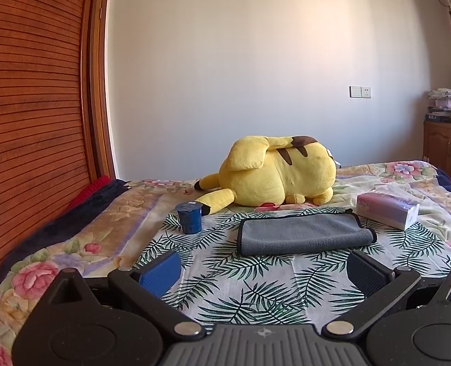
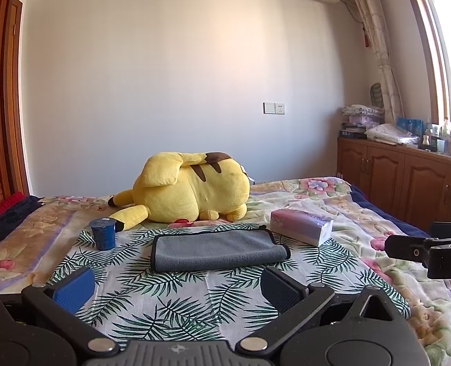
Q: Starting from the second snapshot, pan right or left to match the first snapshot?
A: left
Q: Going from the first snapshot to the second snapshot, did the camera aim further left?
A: no
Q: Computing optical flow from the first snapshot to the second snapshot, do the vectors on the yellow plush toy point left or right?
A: left
